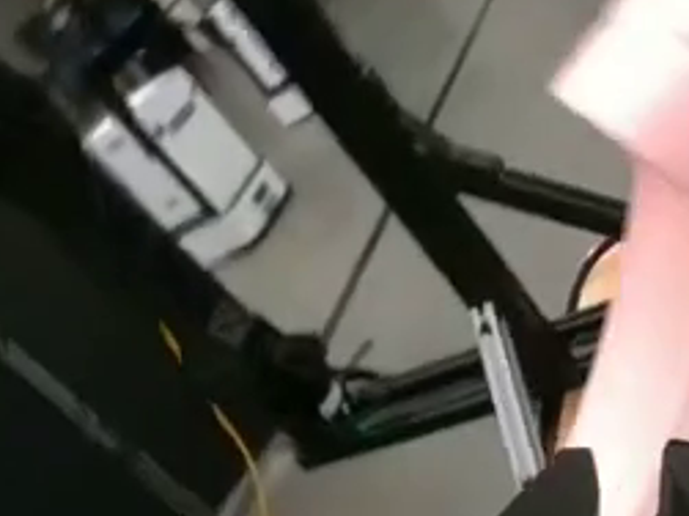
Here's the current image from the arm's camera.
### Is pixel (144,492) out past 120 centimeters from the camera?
Yes.

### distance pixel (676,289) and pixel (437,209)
Around 43 centimeters.

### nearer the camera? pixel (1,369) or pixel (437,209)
Pixel (437,209).

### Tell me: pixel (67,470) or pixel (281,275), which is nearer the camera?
Pixel (67,470).

